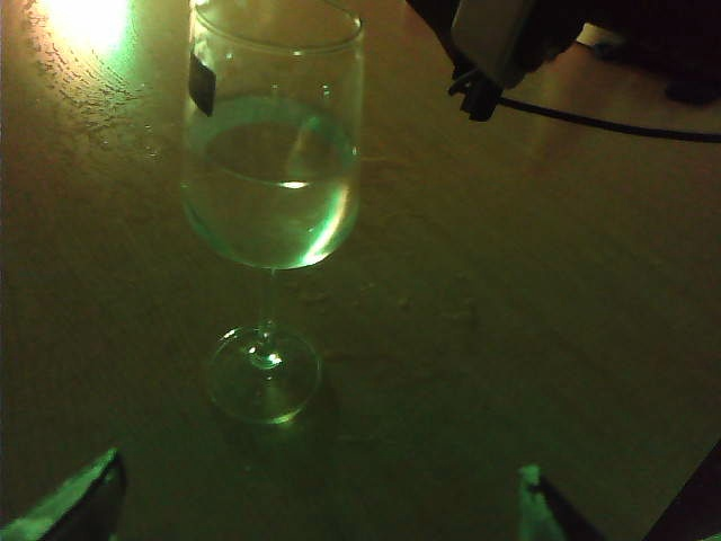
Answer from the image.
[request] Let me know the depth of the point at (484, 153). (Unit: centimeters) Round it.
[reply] About 58 cm.
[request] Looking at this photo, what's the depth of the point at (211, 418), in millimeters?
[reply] Close to 308 mm.
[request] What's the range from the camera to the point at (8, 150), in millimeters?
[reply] 450 mm.
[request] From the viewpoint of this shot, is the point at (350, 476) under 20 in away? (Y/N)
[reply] Y
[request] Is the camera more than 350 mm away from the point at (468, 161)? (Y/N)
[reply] Y
